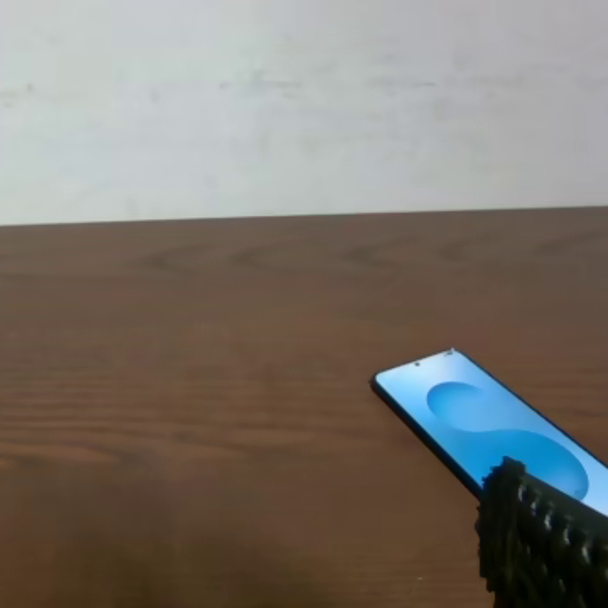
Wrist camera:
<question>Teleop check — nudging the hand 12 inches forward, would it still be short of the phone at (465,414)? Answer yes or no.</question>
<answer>No</answer>
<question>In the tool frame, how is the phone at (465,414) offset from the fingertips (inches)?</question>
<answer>It's 5.8 inches to the right, 5.3 inches down and 7.9 inches forward in the gripper's frame.</answer>
